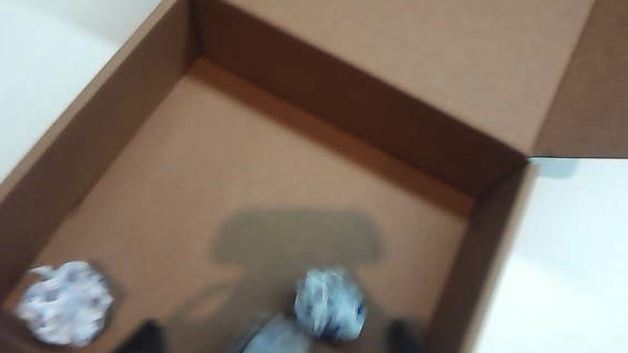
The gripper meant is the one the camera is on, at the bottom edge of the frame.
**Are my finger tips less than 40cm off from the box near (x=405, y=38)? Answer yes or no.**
yes

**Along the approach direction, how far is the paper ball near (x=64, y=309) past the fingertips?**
about 88mm

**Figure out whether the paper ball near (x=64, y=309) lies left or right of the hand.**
left

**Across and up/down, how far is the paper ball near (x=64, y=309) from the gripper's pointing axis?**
left 108mm / down 97mm

